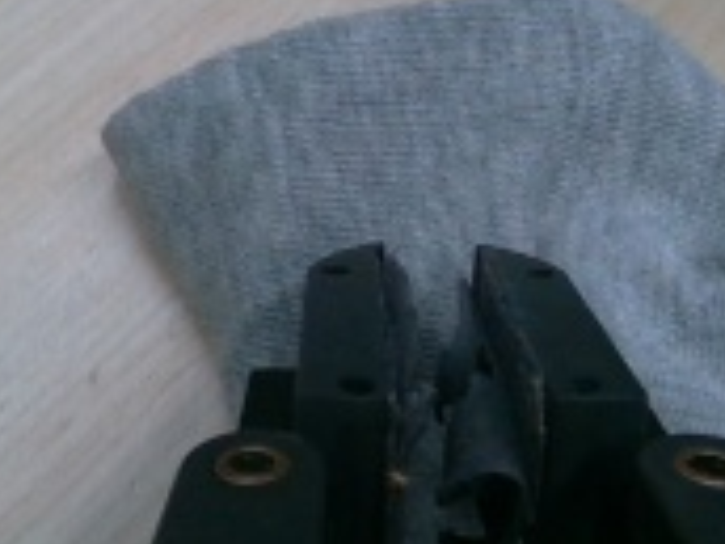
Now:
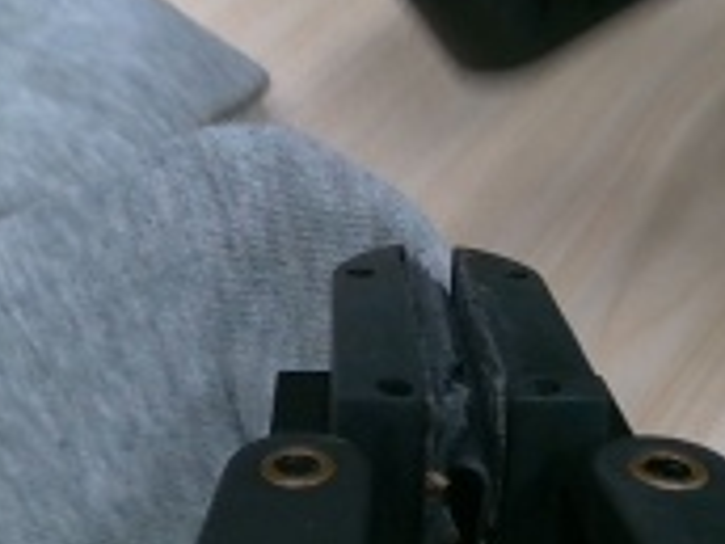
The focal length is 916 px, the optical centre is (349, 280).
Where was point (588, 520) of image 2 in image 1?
on the gripper
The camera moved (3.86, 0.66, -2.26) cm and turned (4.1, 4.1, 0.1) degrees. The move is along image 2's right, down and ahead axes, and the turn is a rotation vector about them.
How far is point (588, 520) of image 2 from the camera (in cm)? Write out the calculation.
Same point in image 1: it moves with the camera, so can't triangulate
Estimated depth ≈ 6.9 cm
